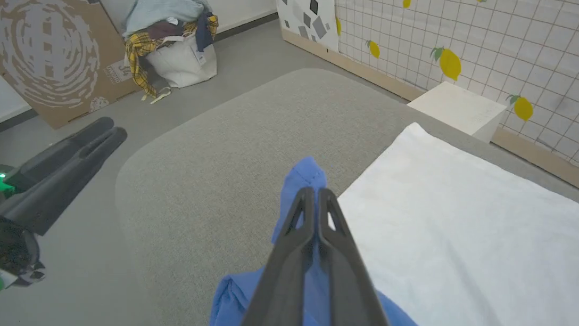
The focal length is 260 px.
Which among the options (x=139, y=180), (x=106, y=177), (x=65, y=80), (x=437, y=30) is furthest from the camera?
(x=65, y=80)

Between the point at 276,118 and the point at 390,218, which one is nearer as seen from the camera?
the point at 390,218

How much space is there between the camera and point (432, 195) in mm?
315

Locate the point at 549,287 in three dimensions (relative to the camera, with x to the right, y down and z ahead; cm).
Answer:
(24.8, 11.8, 22.2)

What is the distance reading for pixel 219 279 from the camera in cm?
30.0

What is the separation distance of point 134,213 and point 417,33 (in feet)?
3.29

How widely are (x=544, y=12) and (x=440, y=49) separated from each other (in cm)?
29.8

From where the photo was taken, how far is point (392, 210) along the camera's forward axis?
12.19 inches

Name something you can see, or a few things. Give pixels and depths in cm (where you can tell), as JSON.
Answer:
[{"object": "blue cloth", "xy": [299, 183]}, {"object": "cardboard sheet", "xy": [40, 43], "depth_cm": 125.9}]

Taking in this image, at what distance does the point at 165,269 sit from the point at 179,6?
1428mm

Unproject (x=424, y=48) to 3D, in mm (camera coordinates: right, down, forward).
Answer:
(482, -407, 906)

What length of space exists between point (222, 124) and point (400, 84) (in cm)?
86.1

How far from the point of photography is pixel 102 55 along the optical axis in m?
1.43

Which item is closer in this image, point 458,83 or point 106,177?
point 458,83

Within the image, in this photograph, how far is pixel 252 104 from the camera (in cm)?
55.1

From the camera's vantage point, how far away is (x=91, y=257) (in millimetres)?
937

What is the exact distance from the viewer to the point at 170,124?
1301 mm

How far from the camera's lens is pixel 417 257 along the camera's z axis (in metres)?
0.27
